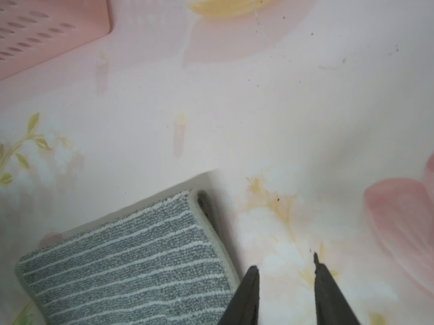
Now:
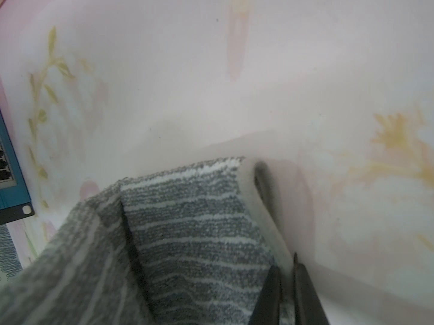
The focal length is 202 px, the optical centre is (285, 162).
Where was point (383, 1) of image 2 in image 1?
[244, 129]
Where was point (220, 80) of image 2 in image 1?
[169, 158]
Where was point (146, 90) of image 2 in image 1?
[117, 161]
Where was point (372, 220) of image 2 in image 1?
[252, 231]
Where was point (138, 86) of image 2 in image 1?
[111, 159]
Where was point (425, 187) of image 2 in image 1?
[270, 211]
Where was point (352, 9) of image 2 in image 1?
[232, 131]
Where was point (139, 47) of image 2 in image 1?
[114, 135]
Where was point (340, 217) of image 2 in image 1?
[237, 232]
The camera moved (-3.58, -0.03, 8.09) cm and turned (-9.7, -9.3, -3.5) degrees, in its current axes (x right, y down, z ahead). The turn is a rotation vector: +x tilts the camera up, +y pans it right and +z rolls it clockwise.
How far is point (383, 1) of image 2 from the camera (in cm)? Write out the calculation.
In image 1: (244, 129)
Lens distortion: small, but non-square pixels can throw off triangulation
Depth ~ 6.5 cm
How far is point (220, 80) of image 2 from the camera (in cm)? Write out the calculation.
In image 1: (169, 158)
Lens distortion: small, but non-square pixels can throw off triangulation
Depth ~ 10.0 cm
